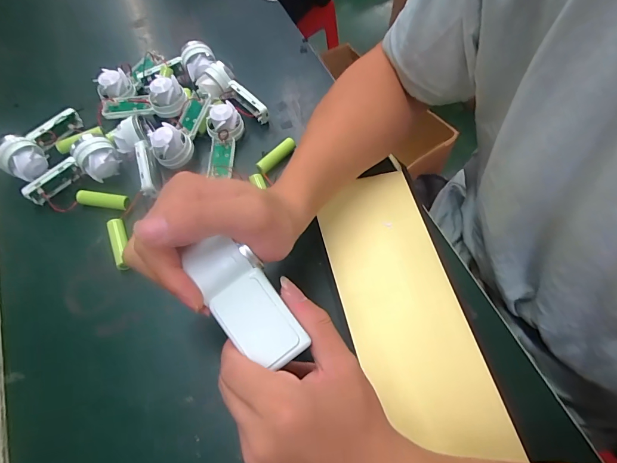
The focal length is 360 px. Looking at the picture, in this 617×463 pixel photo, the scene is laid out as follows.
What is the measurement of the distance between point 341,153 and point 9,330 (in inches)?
12.84

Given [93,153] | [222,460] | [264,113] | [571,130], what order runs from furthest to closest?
[264,113]
[93,153]
[222,460]
[571,130]

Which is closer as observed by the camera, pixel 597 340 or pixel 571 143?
pixel 571 143

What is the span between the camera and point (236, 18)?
522 millimetres

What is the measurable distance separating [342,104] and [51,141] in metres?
0.310

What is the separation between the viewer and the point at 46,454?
270mm

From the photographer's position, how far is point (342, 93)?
0.335 metres

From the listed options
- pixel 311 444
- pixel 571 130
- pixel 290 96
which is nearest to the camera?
pixel 311 444

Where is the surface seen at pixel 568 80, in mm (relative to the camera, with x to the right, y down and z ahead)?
(152, -88, 212)

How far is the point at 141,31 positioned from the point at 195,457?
524 millimetres

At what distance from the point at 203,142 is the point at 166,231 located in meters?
0.240

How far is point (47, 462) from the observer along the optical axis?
0.268 meters

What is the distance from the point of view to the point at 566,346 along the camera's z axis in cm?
32.8

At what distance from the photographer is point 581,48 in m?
0.199

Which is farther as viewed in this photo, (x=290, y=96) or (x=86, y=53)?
(x=86, y=53)

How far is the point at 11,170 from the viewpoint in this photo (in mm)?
361

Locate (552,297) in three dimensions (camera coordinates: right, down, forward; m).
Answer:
(0.206, 0.056, 0.305)

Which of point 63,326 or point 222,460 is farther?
point 63,326

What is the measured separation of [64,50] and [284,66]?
30.6 cm

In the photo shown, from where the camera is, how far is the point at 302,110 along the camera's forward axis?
438mm

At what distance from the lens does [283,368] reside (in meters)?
0.214

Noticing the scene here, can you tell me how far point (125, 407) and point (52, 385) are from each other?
6.4 centimetres

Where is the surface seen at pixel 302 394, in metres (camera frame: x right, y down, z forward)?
(-0.003, 0.087, 0.192)
